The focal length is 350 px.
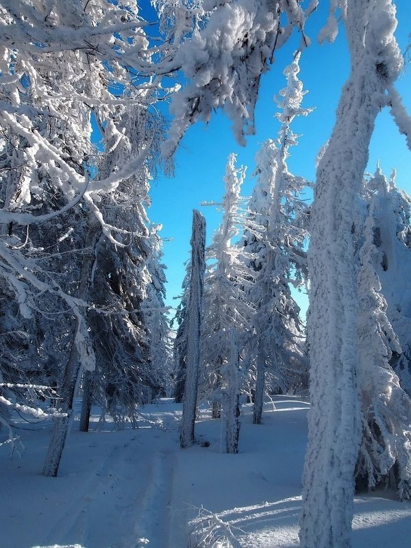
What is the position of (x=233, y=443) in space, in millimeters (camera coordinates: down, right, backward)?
(5774, 945, -11781)

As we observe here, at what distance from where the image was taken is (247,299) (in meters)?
18.8

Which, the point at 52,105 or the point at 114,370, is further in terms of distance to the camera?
the point at 114,370

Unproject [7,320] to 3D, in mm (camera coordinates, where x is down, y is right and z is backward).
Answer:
(1032, -4427, -7723)

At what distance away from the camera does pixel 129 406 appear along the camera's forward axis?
1203cm

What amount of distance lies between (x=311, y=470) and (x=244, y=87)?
162 inches

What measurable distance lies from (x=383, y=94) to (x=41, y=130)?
4144 mm

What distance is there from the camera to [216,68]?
276 centimetres

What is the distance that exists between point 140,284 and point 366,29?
1019 centimetres

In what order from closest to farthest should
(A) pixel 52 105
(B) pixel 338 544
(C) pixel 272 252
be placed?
(B) pixel 338 544 < (A) pixel 52 105 < (C) pixel 272 252

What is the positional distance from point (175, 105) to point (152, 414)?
19906 millimetres

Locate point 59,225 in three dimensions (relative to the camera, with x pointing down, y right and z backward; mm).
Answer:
(-1051, -3140, -7426)

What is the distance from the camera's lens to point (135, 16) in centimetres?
462

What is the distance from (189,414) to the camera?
511 inches

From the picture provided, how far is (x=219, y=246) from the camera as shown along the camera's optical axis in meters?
18.4

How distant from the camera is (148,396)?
13219 mm

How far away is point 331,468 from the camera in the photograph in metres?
3.72

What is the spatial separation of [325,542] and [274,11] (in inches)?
211

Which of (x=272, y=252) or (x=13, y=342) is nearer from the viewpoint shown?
(x=13, y=342)

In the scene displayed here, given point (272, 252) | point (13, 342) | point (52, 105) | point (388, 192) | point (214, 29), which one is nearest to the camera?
point (214, 29)

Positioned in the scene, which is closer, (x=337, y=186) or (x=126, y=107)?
(x=337, y=186)

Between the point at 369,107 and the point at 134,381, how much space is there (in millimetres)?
10837

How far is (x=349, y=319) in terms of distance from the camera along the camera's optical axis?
3.92m
